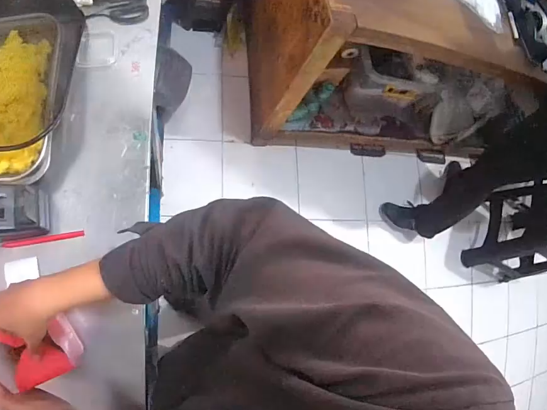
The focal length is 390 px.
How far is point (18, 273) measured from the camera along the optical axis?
1.529 feet

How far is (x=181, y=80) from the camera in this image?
1262 mm

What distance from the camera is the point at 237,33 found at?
1.521m

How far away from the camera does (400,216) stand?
5.087ft

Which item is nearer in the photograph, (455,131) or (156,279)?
(156,279)

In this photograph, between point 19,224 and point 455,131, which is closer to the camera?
point 19,224

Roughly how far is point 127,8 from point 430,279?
1591 mm

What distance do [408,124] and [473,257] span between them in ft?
2.364

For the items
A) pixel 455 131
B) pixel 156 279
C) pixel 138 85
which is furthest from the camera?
pixel 455 131

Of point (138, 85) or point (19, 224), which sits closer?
point (19, 224)

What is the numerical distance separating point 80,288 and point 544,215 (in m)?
2.203

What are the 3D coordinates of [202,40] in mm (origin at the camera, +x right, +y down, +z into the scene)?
(-284, -699, 1510)

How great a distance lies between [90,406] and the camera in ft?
1.544

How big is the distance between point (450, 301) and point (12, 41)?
6.193 ft

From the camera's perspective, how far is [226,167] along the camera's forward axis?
147.9cm

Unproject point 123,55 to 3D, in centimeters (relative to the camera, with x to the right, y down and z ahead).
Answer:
(-24.6, -25.5, 58.2)

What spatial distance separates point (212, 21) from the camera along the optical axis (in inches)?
57.98

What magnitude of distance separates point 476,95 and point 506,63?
0.413m

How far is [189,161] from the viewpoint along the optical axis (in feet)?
4.765

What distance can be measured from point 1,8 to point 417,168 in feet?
5.434

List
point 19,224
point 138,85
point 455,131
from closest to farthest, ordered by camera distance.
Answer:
point 19,224 < point 138,85 < point 455,131

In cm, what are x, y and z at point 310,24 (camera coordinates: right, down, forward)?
(10.1, -43.9, 86.8)

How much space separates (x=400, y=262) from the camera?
1580 mm
